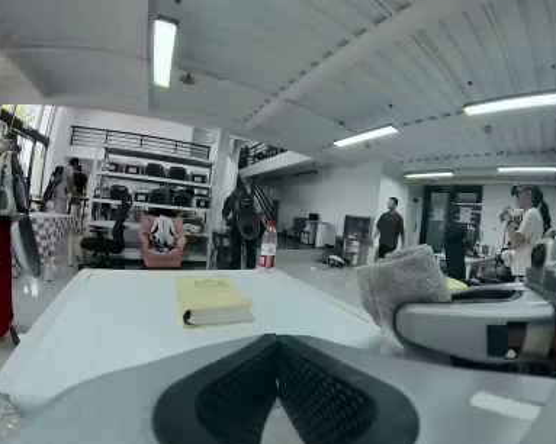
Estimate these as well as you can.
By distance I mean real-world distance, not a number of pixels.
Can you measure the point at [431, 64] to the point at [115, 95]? 4.66 meters
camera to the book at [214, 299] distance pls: 0.49 meters
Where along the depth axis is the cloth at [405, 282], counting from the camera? 0.14 meters
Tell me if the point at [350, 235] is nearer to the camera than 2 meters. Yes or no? no
